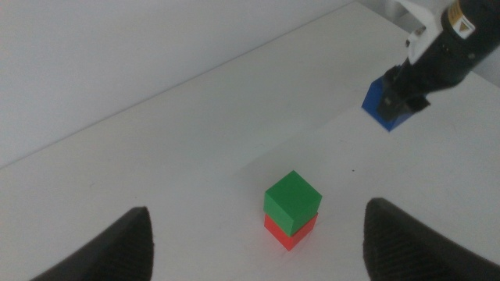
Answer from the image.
I need to center on the red cube @ (291, 242). Shift left or right? Answer: Right
How long is a straight line from the fingertips to the green cube @ (291, 198)? A rough figure will do. Spell it out. Answer: Twenty-nine centimetres
What's the approach distance from the fingertips to the red cube @ (291, 242)? A rough figure will do. Spell it out. Answer: Twenty-seven centimetres
